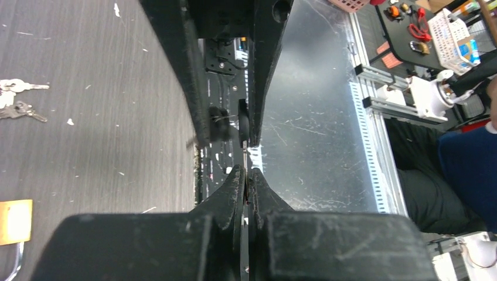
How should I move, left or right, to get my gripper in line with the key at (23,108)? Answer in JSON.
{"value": "left"}
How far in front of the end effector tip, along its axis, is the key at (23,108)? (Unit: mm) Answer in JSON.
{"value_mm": 178}
